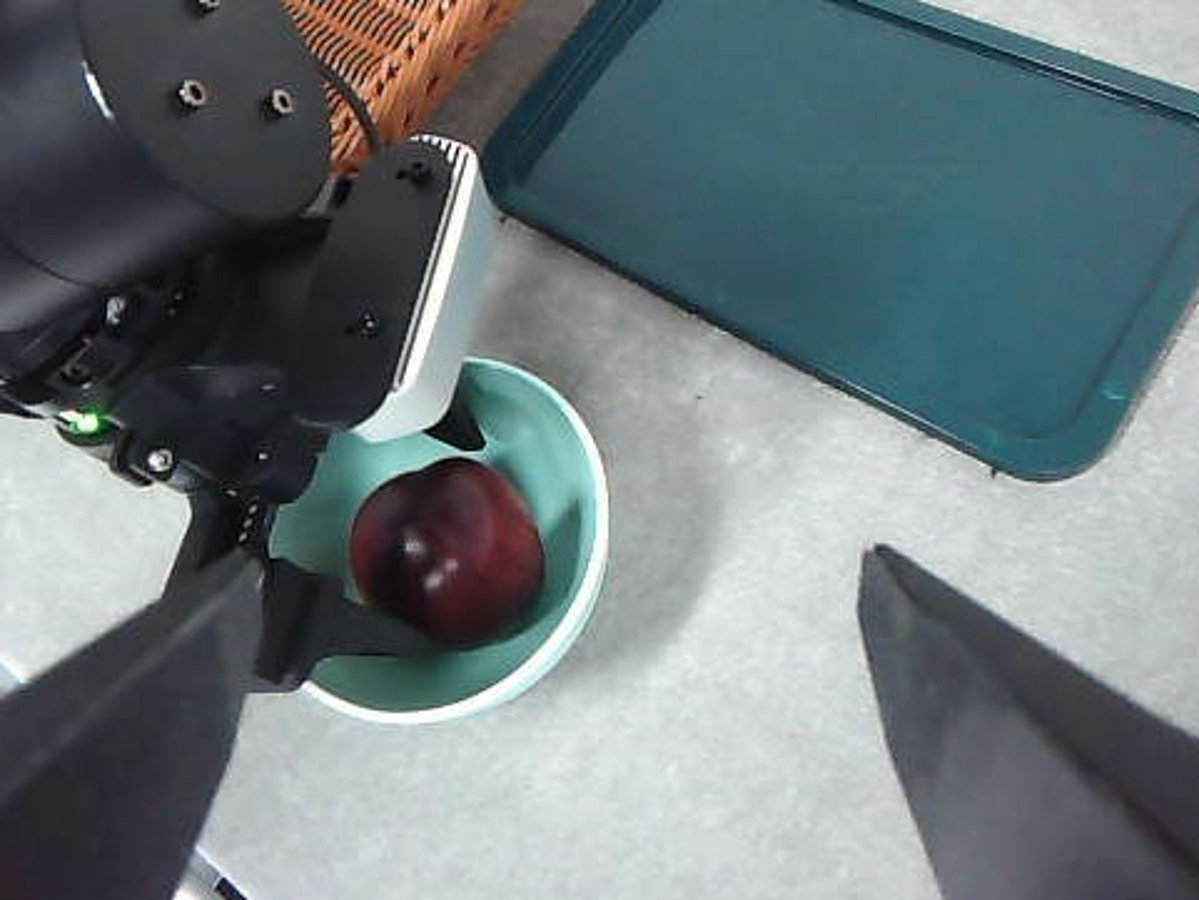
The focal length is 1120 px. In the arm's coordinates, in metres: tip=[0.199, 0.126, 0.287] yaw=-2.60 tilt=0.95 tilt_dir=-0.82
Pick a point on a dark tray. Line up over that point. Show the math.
Dark tray: at (876, 180)
Spot straight below the gripper: (795, 856)
Gap right in the image: about 0.056 m
Gap up in the image: about 0.233 m
Image right, in the arm's axes = (cos(yaw), sin(yaw)) = (cos(-2.60), sin(-2.60)) = (-0.857, -0.516)
Image up, in the arm's axes = (-sin(yaw), cos(yaw)) = (0.516, -0.857)
Move = gap right * image right + gap up * image up = 0.056 * (-0.857, -0.516) + 0.233 * (0.516, -0.857) = (0.072, -0.229) m
Target = tip + move = (0.199, 0.126) + (0.072, -0.229) = (0.271, -0.103) m
Distance to move = sqrt(0.072^2 + (-0.229)^2) = 0.240 m
Lined up to begin with (within 0.02 m)? 0.240 >= 0.02, so no
